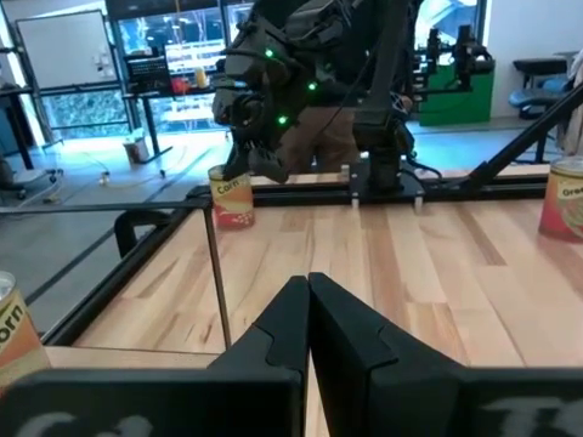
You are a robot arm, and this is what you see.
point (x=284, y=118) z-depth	0.526 metres
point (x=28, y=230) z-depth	2.822 metres
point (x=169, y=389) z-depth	0.035 metres
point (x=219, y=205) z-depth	0.629 metres
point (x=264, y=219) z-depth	0.697 metres
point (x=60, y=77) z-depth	4.218 metres
